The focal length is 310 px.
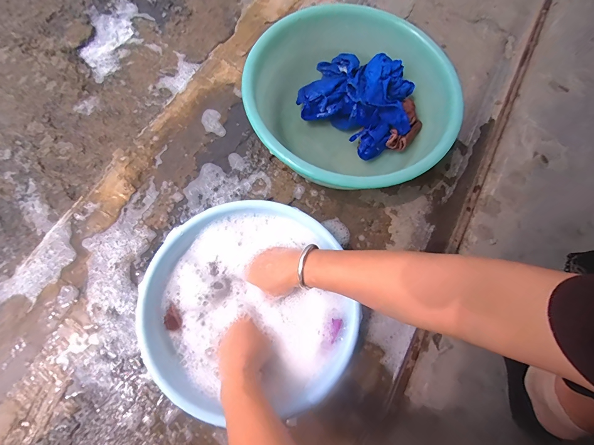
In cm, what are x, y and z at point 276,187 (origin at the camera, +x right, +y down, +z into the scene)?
(-3.7, -6.5, 56.5)

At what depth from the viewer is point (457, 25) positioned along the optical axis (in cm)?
71.4

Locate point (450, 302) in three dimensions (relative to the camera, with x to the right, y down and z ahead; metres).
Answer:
(0.142, 0.074, 0.284)

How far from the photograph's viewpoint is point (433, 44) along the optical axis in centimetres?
53.5

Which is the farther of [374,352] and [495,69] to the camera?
[495,69]

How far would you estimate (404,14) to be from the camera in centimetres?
71.8

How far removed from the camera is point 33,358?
45.1cm

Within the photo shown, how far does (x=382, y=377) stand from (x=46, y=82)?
0.83m

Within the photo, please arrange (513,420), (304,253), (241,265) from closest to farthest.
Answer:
(304,253), (241,265), (513,420)

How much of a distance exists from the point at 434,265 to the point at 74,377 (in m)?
0.52

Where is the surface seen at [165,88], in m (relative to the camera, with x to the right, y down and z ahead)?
(-0.264, -0.269, 0.617)

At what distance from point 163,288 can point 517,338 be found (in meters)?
0.40

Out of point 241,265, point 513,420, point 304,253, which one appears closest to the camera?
point 304,253

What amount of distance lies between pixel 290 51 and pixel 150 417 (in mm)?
633

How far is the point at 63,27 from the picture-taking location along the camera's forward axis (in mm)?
665

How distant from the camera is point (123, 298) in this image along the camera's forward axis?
487 mm

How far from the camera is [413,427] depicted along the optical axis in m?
0.48

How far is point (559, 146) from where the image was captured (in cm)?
66.4

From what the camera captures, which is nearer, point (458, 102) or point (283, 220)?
point (283, 220)

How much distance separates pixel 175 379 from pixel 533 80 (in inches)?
36.52

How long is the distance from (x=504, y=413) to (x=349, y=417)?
255 millimetres

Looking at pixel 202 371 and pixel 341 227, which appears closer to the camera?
pixel 202 371

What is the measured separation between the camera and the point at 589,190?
0.64 m
